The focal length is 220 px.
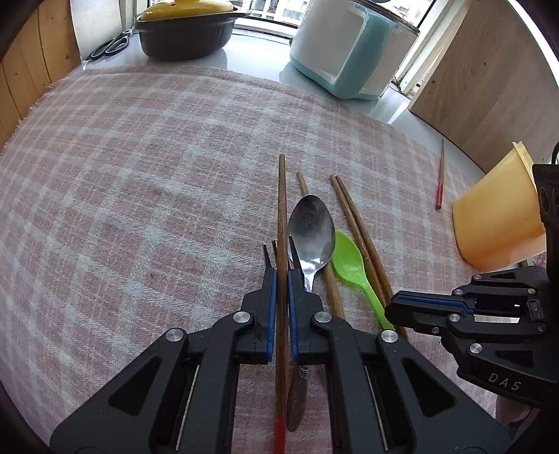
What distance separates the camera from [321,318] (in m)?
0.077

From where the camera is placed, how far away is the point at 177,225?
13.4 centimetres

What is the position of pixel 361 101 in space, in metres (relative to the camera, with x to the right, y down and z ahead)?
(0.122, -0.179, 0.272)

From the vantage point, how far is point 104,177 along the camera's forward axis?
0.131 metres

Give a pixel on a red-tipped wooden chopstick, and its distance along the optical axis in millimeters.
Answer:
(281, 209), 149 millimeters

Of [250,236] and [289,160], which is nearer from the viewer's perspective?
[250,236]

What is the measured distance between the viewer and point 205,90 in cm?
19.8

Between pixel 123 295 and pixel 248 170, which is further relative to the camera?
pixel 248 170

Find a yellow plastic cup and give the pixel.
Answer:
(495, 217)

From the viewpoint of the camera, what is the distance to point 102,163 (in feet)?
0.441

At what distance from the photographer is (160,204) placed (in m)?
0.137

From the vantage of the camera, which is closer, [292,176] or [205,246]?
[205,246]

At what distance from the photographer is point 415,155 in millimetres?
248

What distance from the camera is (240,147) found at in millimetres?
174

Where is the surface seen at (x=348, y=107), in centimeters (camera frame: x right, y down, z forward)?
(9.2, -15.3, 25.1)

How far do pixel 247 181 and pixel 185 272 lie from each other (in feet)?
0.265

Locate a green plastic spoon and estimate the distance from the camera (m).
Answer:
(349, 262), 0.150 m

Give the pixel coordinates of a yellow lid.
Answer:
(185,8)

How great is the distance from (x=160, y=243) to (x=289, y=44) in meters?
0.427

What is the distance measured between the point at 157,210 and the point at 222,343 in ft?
0.360

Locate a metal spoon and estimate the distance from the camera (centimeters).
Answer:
[310,230], 14.4 centimeters

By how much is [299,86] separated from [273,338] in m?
0.282
